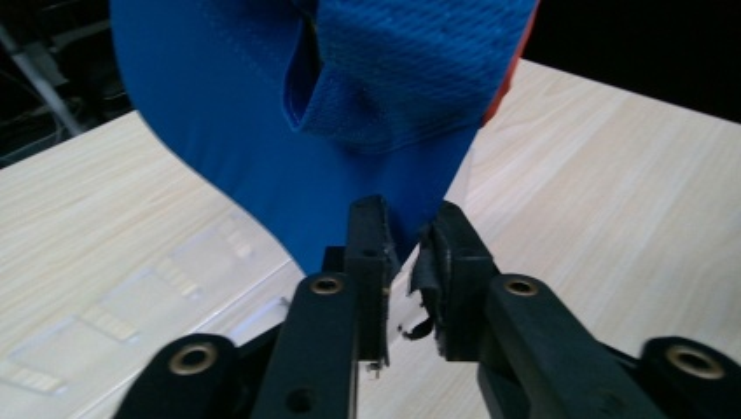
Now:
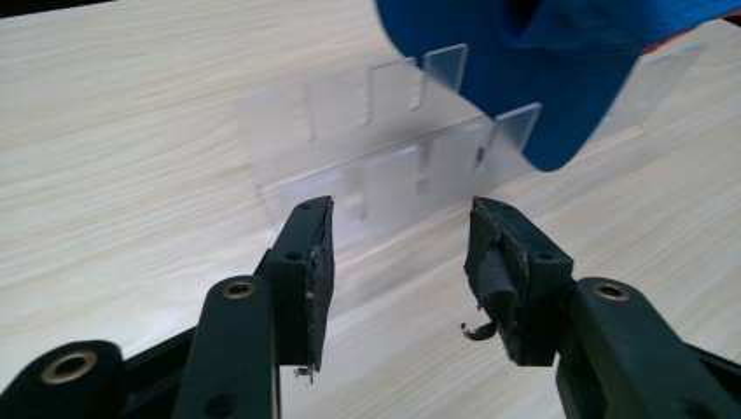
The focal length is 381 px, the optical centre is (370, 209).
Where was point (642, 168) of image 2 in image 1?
hidden
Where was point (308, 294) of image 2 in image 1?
on the gripper
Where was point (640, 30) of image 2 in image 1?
moved
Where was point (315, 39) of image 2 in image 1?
[126, 203]
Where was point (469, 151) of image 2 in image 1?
hidden
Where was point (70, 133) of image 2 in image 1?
out of view
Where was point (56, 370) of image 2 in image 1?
on the gripper
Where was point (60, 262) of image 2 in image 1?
out of view
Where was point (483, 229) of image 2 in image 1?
on the gripper
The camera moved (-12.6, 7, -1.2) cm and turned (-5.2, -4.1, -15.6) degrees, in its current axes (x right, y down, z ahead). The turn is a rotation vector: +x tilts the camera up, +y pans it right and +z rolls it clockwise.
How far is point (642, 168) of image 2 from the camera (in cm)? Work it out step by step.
Same point in image 1: hidden, so can't triangulate
Depth ~ 27.1 cm
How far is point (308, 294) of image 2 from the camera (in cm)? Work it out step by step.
Same point in image 1: it moves with the camera, so can't triangulate
Depth ~ 7.5 cm
